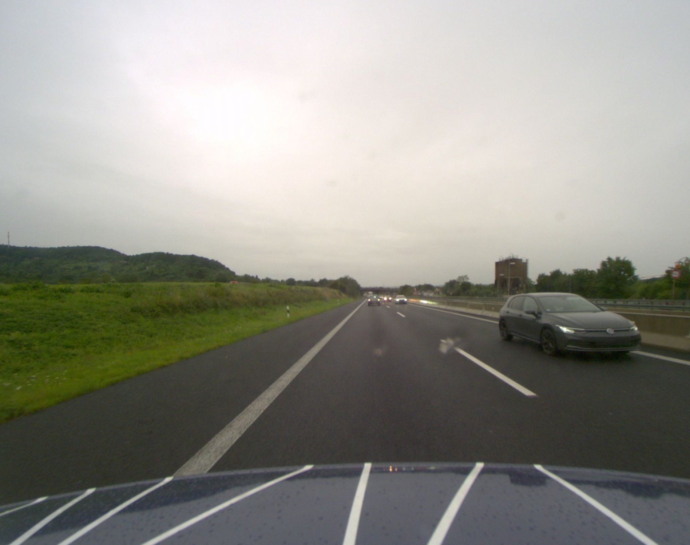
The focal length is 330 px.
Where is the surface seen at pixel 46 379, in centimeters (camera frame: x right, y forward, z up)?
(-638, 751, -232)

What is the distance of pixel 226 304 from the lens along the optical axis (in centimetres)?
2289

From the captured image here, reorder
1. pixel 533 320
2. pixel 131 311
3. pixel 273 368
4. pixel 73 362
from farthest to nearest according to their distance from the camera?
pixel 131 311, pixel 73 362, pixel 533 320, pixel 273 368

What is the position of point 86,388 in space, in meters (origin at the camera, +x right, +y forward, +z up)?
(-4.91, 6.61, -2.24)

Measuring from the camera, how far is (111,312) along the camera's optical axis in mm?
13991

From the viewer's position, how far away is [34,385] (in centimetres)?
741

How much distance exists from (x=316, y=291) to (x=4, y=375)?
55.5 m

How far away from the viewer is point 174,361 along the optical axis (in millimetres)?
9017

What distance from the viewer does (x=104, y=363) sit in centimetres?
937

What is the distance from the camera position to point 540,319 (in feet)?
27.2

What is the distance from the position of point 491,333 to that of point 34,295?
18.9 metres

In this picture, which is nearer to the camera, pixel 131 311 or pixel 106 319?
pixel 106 319

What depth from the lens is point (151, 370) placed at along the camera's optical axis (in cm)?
812

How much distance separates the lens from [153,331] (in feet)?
44.7

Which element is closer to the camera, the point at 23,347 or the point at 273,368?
the point at 273,368

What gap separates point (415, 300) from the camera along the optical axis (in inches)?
2179

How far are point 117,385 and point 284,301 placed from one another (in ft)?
100

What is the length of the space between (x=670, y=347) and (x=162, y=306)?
61.4ft

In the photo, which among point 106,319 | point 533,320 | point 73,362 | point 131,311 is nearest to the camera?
point 533,320

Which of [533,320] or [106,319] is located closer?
[533,320]

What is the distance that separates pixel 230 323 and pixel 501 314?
15.0 metres

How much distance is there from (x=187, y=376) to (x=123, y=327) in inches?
302

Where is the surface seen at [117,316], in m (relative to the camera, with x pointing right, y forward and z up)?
(-8.96, 13.83, -1.78)
